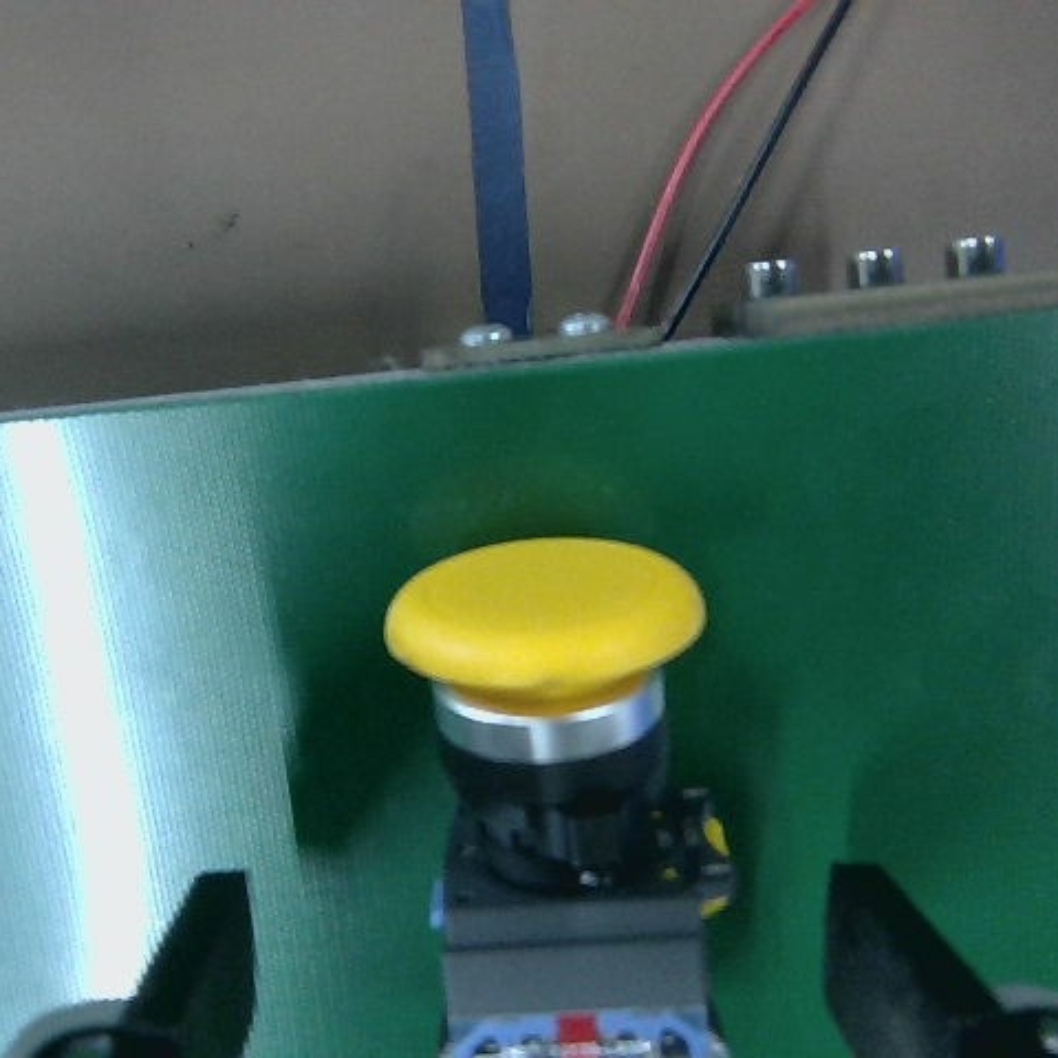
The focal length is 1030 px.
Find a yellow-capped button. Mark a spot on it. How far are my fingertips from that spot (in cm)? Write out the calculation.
Where the fingertips would meet: pixel (533, 898), depth: about 16.0 cm
Yellow-capped button: pixel (549, 627), depth: about 12.1 cm
Forward = object depth - fingertip depth = 12.1 - 16.0 = -3.9 cm
Right of the fingertips: about -0.1 cm
Down from the fingertips: about -4.6 cm
Straight-line distance = sqrt(forward^2 + right^2 + down^2) = sqrt((-3.9)^2 + (-0.1)^2 + (-4.6)^2) = 6.0 cm
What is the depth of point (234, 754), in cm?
15.6
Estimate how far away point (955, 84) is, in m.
0.197
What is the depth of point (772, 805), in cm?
15.3
